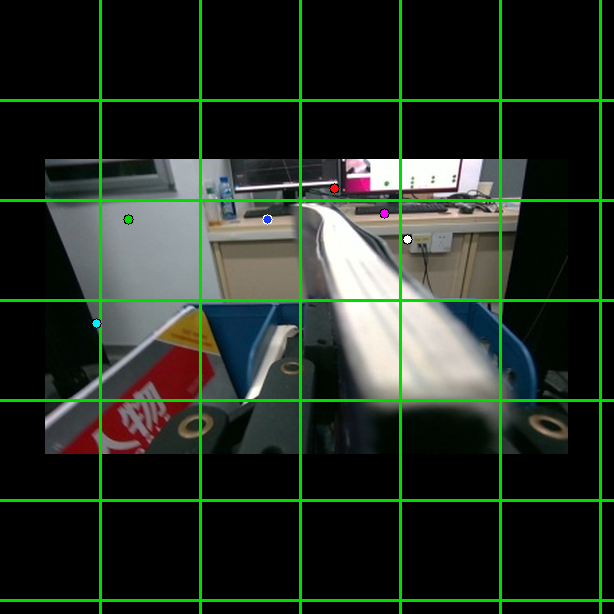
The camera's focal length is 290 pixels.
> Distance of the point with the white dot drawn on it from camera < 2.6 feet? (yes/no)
No
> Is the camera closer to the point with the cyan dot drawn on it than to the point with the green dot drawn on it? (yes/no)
No
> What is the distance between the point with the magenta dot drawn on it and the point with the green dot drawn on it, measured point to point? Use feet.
Around 4.0 feet
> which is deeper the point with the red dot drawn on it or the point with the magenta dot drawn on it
The point with the red dot drawn on it
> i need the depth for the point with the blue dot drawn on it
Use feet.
Around 4.7 feet
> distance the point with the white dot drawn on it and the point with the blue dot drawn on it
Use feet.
Around 2.2 feet
